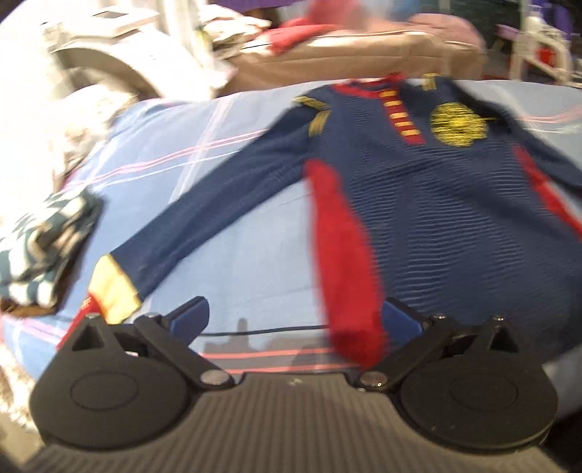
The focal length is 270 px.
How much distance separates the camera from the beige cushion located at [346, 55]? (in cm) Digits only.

96.0

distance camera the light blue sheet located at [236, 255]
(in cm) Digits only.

28.1

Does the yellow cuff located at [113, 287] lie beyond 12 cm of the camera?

Yes

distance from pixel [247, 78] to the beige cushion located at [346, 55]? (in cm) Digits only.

44.8

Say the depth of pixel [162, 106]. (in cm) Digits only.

61.2

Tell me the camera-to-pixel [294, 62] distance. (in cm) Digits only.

100.7

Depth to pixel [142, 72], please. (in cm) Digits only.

64.5

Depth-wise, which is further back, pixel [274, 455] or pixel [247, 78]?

pixel [247, 78]

